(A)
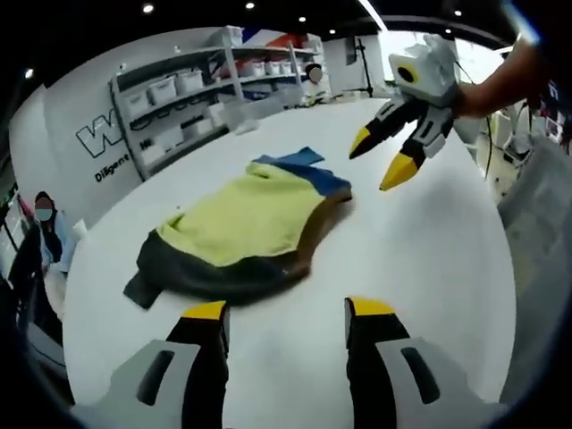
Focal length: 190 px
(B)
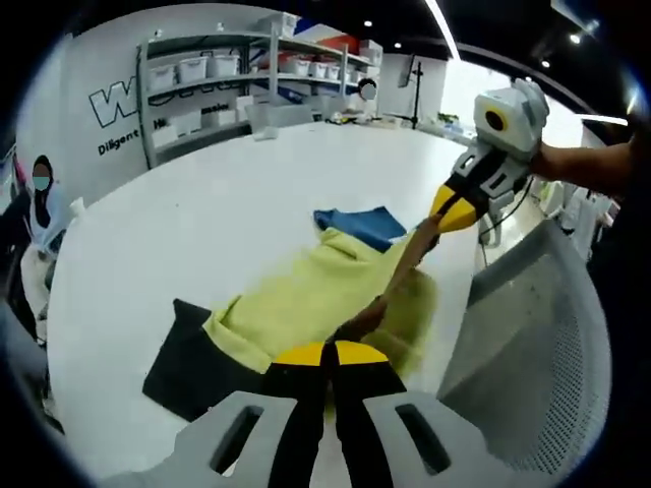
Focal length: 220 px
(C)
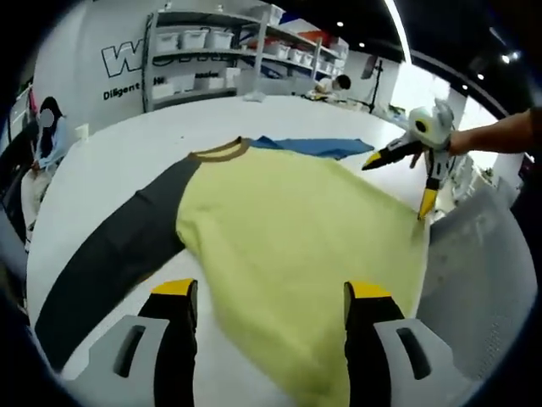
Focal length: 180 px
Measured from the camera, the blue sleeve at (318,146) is 0.448 metres away.
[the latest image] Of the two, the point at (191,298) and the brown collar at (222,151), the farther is the brown collar at (222,151).
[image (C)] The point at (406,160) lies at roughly 0.537 metres from the camera.
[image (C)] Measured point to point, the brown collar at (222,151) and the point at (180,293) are 0.323 metres apart.
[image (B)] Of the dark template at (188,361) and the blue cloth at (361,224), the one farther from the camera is the blue cloth.
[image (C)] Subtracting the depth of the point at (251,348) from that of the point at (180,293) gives -0.033 metres.
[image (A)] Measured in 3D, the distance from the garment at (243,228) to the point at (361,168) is 0.241 metres.
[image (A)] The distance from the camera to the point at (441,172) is 0.271 metres.
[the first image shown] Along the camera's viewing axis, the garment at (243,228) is 0.257 metres out.
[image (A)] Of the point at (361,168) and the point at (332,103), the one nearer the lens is the point at (361,168).
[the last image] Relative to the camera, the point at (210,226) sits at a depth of 0.195 metres.
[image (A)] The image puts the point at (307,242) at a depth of 0.212 metres.
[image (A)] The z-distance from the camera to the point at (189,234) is 0.244 metres.
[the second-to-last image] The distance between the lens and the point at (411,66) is 1.305 metres.
